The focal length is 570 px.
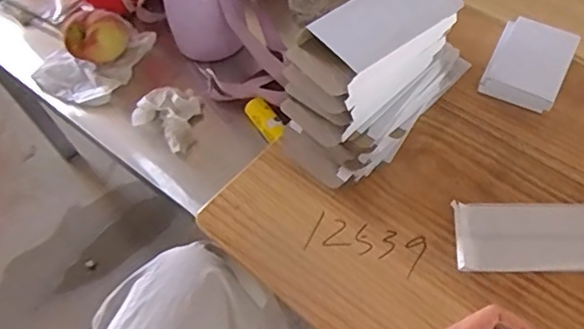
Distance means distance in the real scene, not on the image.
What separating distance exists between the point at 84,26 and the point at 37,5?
0.635 feet

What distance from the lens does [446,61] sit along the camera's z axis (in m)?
0.674

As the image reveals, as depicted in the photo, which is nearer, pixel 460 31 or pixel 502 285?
pixel 502 285

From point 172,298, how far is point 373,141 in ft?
0.849

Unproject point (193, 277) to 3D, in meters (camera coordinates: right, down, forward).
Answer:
(-0.096, 0.115, 0.634)

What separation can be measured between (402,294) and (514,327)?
183 millimetres

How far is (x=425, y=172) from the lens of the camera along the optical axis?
2.168 feet

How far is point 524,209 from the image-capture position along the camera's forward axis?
2.020ft

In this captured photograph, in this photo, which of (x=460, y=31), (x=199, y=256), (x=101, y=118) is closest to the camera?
(x=199, y=256)

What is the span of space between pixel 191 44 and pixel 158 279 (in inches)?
14.29

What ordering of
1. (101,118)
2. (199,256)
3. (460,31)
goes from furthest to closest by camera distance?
(101,118) → (460,31) → (199,256)

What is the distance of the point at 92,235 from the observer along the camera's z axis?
1.328m

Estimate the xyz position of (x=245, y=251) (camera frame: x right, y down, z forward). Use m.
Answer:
(-0.046, 0.093, 0.657)

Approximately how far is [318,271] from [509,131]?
0.283 m

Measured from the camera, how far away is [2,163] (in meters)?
1.517

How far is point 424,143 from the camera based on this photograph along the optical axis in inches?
26.82

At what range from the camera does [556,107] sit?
2.194ft

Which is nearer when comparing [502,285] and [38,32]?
[502,285]

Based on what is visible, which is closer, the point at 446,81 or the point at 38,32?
the point at 446,81

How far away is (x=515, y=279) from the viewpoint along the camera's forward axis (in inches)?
22.75

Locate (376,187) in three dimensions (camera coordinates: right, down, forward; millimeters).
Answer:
(101, 26, 660)

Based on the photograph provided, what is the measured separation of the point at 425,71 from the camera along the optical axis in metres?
0.652

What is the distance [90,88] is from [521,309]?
0.667 meters
